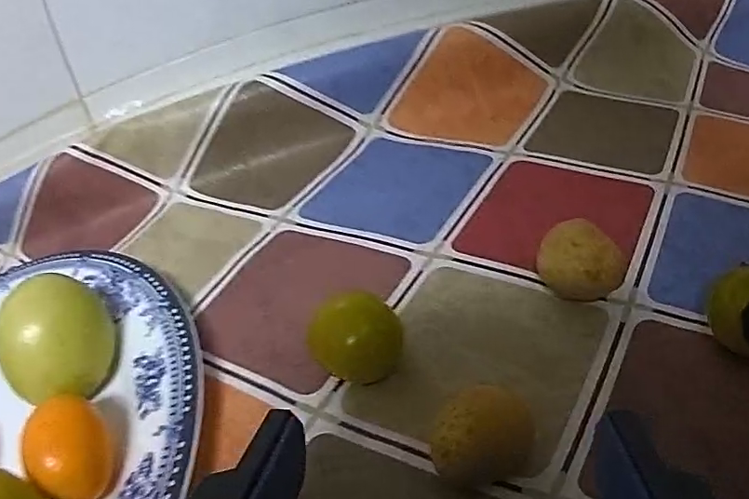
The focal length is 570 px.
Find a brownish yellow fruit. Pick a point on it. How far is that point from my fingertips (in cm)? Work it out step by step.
Where the fingertips would meet: at (447, 422), depth ≈ 13.1 cm
Brownish yellow fruit: at (483, 435), depth ≈ 13.9 cm
Ahead = object depth − fingertip depth = 13.9 − 13.1 = 0.8 cm
Right of the fingertips ≈ 0.9 cm
Down from the fingertips ≈ 0.6 cm
Total distance = √(ahead² + right² + down²) = √(0.8² + 0.9² + 0.6²) = 1.3 cm
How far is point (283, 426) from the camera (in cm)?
10.3
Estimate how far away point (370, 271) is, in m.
0.213
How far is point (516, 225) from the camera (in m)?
0.223
